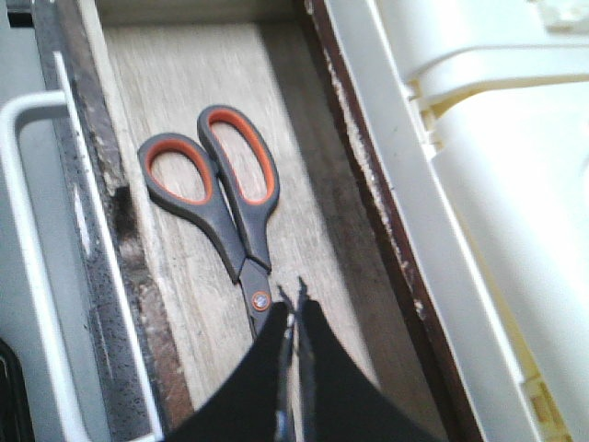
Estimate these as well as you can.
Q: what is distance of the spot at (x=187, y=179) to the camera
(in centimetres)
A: 25.7 cm
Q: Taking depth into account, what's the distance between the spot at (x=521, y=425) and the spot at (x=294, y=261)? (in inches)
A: 5.4 in
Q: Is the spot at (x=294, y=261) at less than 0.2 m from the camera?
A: no
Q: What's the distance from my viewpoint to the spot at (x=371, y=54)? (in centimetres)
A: 19.8 cm
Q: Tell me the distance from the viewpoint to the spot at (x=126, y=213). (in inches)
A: 7.4 in
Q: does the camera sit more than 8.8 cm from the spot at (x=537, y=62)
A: yes
